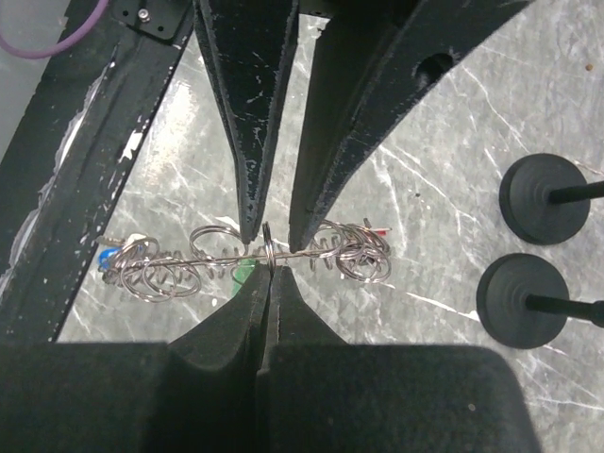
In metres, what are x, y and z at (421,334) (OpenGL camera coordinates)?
(0.134, -0.122, -0.467)

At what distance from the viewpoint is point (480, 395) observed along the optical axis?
3.1cm

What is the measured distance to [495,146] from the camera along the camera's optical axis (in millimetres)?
497

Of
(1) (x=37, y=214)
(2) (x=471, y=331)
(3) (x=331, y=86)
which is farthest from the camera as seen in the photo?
(2) (x=471, y=331)

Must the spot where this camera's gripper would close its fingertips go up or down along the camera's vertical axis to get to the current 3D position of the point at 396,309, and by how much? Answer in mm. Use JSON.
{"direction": "down", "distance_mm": 75}

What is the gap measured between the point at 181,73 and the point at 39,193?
196 millimetres

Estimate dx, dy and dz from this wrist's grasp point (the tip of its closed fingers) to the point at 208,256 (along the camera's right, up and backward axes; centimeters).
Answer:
(-8.8, -1.3, -28.0)

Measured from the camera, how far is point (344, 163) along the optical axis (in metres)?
0.12

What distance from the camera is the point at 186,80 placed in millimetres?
444

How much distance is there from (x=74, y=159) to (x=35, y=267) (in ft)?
0.38

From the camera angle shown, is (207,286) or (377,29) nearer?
(377,29)

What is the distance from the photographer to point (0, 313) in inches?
15.57

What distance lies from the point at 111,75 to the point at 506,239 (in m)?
0.48

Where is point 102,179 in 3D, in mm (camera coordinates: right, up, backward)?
(-210, 49, -422)

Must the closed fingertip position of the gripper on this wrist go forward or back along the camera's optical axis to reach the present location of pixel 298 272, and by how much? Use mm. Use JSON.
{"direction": "forward", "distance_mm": 301}

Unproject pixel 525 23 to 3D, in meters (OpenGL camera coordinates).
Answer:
(0.278, 0.254, -0.515)

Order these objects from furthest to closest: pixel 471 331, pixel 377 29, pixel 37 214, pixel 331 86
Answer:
pixel 471 331 → pixel 37 214 → pixel 331 86 → pixel 377 29

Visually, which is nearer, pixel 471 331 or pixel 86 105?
pixel 86 105

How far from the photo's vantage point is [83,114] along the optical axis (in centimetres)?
42.0

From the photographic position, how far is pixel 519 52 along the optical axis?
0.51 meters

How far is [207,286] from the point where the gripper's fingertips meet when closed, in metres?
0.30

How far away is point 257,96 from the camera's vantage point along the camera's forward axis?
0.312 feet

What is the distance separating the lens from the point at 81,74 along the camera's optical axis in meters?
0.42

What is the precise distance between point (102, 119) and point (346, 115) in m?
0.40

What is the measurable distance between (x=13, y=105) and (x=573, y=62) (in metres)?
0.66

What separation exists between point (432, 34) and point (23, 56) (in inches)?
18.15

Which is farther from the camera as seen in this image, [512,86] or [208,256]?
[512,86]
